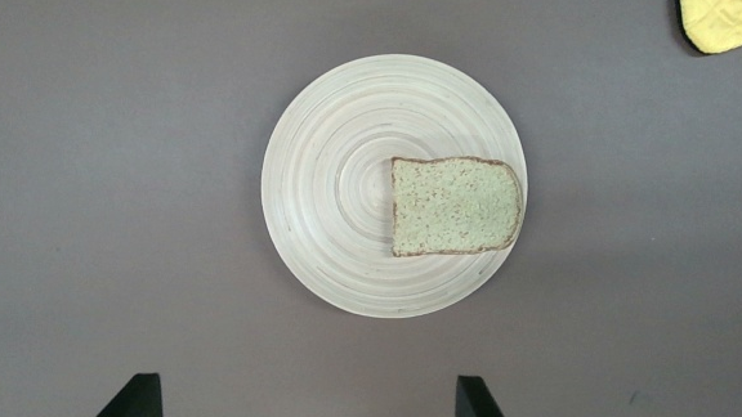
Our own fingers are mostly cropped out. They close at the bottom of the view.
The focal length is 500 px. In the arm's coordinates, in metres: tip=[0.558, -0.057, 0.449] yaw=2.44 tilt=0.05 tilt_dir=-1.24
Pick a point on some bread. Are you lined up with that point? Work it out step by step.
Bread: pixel (457, 205)
Going straight down, the gripper lands at: (348, 245)
Gap right in the picture ≈ 0.125 m
Gap up in the picture ≈ 0.048 m
Picture right, in the arm's axes = (cos(yaw), sin(yaw)) = (cos(2.44), sin(2.44)) = (-0.764, 0.645)
Picture up, in the arm's axes = (-sin(yaw), cos(yaw)) = (-0.645, -0.764)
Move = gap right · picture right + gap up · picture up = 0.125 · (-0.764, 0.645) + 0.048 · (-0.645, -0.764) = (-0.126, 0.044) m
New position = tip + move = (0.558, -0.057) + (-0.126, 0.044) = (0.432, -0.013) m
Length of the move = √((-0.126)² + 0.044²) = 0.133 m
Lined up (within 0.02 m)? 0.133 ≥ 0.02, so no
